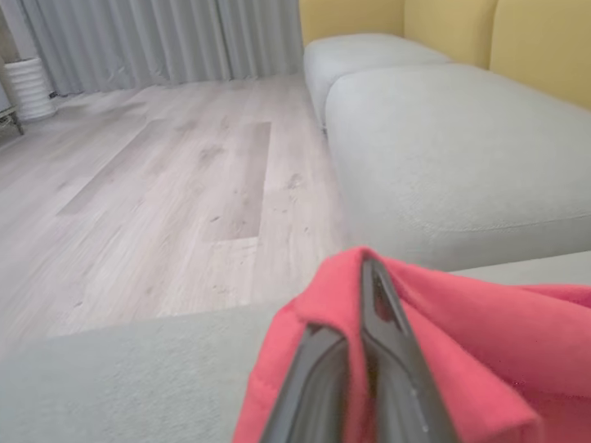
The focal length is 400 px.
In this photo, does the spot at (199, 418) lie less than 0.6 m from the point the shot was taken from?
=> Yes.
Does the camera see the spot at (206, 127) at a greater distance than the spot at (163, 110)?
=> No.
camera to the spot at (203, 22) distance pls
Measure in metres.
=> About 3.28 m.
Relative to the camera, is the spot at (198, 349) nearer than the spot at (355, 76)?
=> Yes.
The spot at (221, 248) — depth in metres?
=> About 1.18 m.
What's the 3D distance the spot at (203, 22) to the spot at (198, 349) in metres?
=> About 3.43 m.
